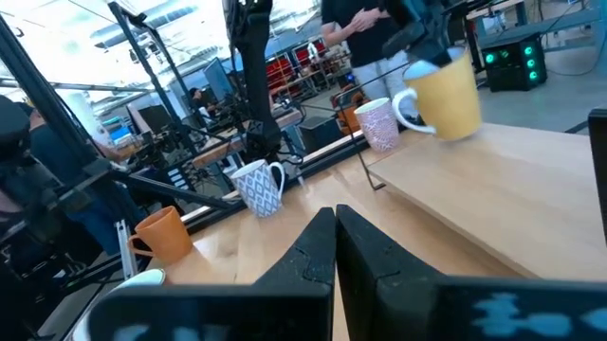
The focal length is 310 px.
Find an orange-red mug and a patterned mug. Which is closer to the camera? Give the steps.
Orange-red mug: pixel (161, 231), depth ≈ 63.6 cm
Patterned mug: pixel (374, 114), depth ≈ 70.1 cm
Comparison: 63.6 < 70.1
Closer: orange-red mug
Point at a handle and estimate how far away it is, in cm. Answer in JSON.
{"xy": [431, 129], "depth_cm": 48.9}
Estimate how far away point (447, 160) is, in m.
0.441
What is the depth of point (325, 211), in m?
0.098
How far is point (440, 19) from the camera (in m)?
0.455
